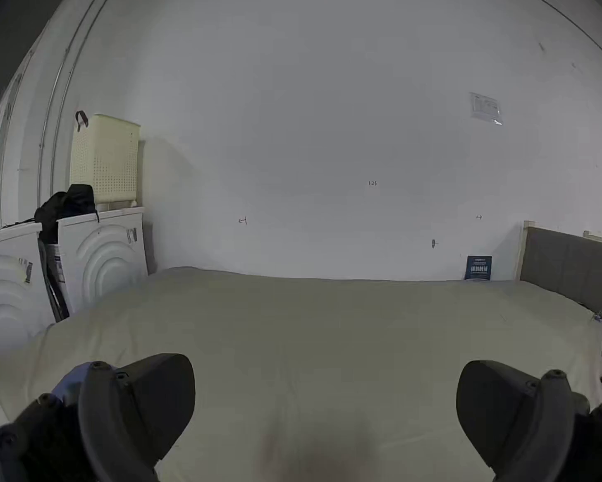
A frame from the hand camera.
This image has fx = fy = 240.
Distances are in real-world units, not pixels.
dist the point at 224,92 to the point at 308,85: 45.1 centimetres.
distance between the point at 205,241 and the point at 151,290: 42.5 centimetres.
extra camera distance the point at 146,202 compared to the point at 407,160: 22.9 centimetres.
